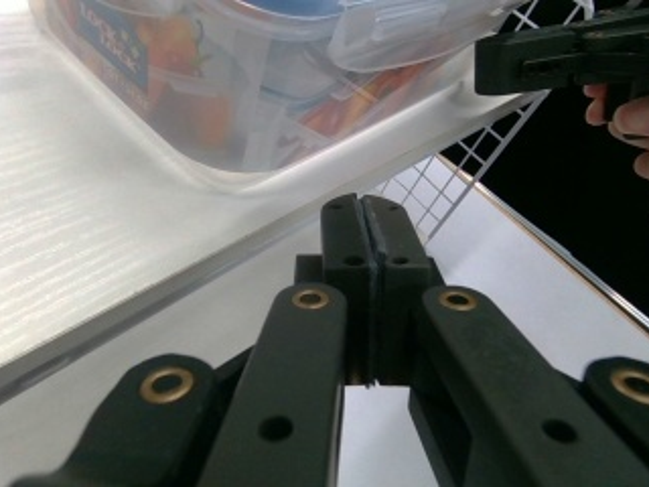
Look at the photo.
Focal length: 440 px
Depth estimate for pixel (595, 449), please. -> 4.8 centimeters
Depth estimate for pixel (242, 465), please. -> 4.7 centimeters
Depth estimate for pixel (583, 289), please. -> 49.8 centimeters
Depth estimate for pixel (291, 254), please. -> 37.5 centimeters
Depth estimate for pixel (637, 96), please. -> 19.4 centimeters
